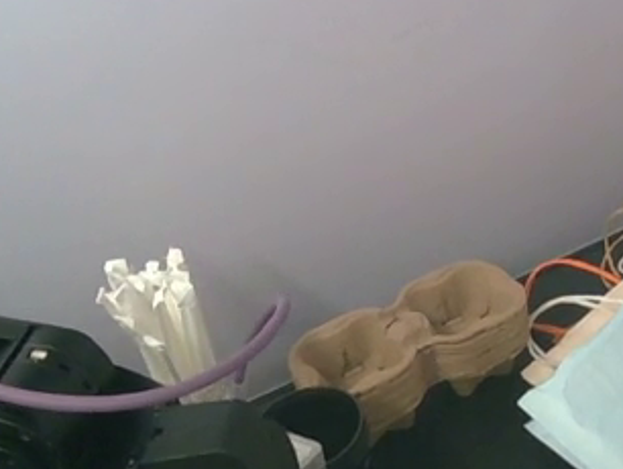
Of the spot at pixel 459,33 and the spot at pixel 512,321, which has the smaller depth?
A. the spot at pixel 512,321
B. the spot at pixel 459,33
A
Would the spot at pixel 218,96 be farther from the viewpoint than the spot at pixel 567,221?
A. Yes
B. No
B
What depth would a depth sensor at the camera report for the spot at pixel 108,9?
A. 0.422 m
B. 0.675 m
B
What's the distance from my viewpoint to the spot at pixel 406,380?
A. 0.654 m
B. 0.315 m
A
